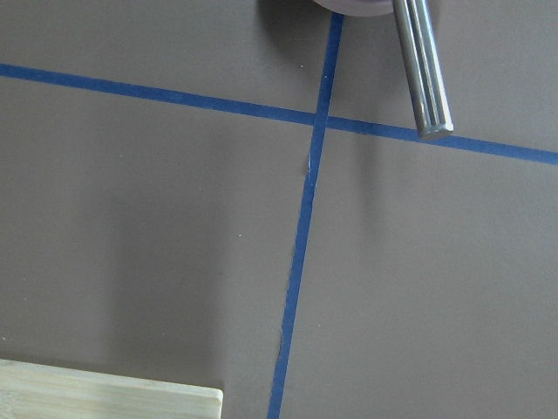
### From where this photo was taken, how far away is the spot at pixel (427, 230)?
about 34.2 cm

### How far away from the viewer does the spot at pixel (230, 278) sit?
about 33.9 cm

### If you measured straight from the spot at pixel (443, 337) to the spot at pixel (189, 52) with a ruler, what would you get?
about 32.1 cm

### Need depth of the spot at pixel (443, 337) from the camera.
about 34.5 cm

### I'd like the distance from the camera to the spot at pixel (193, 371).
about 34.0 cm

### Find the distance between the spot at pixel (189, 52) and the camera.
about 33.1 cm

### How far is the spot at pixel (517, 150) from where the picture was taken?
about 34.1 cm

